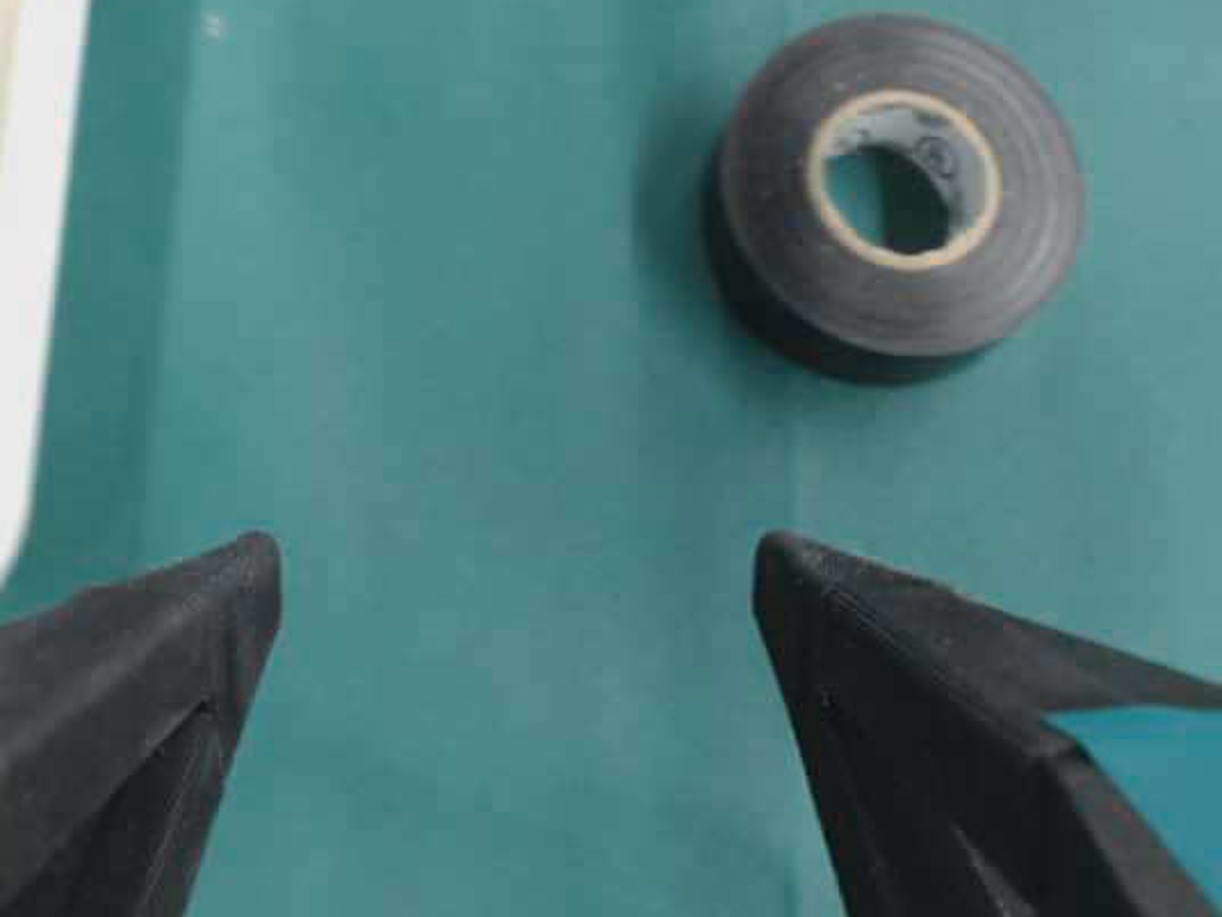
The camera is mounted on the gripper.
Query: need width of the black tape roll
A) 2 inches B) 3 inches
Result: B
